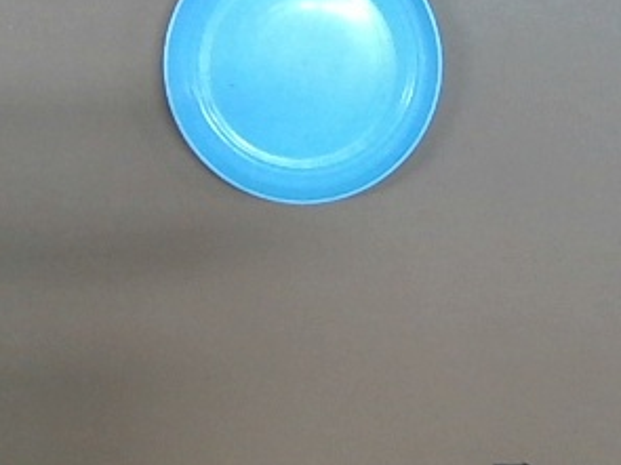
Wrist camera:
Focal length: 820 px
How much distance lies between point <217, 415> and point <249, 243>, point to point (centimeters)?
15.0 cm.
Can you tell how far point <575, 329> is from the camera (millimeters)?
647 mm.
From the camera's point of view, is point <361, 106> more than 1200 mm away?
No.
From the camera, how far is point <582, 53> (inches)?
23.1 in.
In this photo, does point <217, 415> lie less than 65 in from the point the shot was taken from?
Yes.
